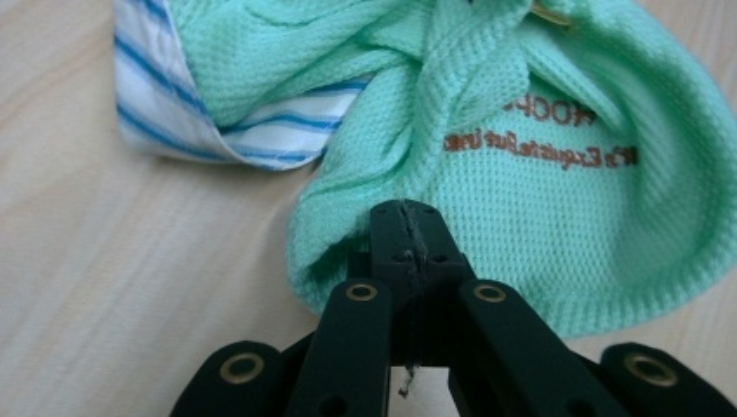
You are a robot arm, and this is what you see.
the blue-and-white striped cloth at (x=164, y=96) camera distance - 0.100 metres
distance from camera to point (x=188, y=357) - 0.100 metres
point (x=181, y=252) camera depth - 0.106 metres
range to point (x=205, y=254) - 0.107 metres
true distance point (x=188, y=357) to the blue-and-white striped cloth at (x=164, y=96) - 0.070 metres
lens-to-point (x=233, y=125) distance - 0.112 metres
